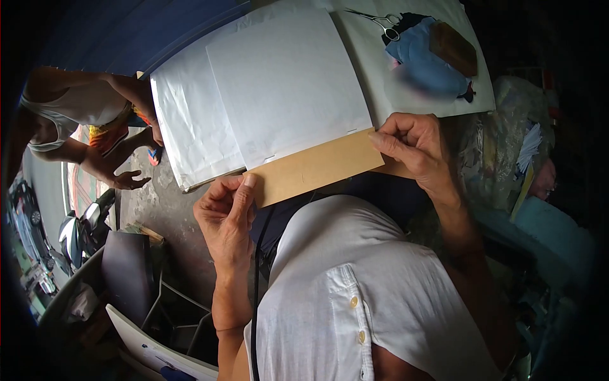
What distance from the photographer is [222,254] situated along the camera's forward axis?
0.653 ft

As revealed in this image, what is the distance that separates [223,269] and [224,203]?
8.2cm

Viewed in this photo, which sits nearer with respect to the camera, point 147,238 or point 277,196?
point 277,196

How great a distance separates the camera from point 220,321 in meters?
0.278

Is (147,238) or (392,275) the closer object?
(392,275)

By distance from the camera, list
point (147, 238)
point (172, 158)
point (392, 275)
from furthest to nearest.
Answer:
point (147, 238) → point (172, 158) → point (392, 275)

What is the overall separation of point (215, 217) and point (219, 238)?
2.4 cm

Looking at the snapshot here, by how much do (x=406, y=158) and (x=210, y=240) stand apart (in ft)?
0.765

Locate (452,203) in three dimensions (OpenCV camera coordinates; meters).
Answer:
(0.185, 0.016, 0.189)

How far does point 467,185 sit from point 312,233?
31.26 inches

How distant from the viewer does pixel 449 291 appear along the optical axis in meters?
0.147

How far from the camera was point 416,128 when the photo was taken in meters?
0.182

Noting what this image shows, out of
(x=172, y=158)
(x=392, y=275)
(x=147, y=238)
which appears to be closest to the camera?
(x=392, y=275)

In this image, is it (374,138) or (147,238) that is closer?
(374,138)

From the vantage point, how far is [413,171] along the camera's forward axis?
177 mm

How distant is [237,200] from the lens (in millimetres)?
204

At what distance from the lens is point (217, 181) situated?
211 millimetres

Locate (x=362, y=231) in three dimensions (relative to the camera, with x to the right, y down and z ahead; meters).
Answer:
(0.097, 0.068, 0.307)

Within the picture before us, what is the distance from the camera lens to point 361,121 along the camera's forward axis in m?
0.210

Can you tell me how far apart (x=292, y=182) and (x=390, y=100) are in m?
0.167

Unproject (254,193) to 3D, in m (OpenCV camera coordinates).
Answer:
(-0.057, 0.003, 0.217)

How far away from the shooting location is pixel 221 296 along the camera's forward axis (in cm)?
24.8

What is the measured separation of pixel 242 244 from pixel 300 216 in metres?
0.216
